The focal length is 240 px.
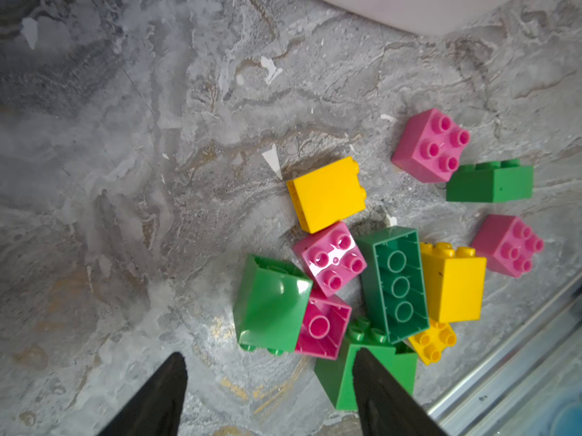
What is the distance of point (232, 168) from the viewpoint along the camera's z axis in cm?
14.2

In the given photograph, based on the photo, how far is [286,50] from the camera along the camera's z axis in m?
0.146

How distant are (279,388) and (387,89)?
0.201 meters

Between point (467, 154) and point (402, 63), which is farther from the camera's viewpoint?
point (467, 154)

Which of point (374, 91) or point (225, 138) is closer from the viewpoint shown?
point (225, 138)

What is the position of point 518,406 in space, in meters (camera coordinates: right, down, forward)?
(0.205, 0.160, 0.237)

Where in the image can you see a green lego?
[269,302]

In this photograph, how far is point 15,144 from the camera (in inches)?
4.29

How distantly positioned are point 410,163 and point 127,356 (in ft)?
0.673

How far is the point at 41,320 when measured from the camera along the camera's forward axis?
0.118 meters

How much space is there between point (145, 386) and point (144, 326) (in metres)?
0.078

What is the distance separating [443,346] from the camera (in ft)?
0.627

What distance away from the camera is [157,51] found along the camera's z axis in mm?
125

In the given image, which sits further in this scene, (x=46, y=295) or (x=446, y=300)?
(x=446, y=300)

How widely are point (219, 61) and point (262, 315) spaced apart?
0.132m

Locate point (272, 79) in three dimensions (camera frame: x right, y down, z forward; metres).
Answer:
(-0.011, -0.076, 0.145)

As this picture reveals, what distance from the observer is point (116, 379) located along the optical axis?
132mm

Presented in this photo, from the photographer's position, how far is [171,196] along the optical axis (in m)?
0.133
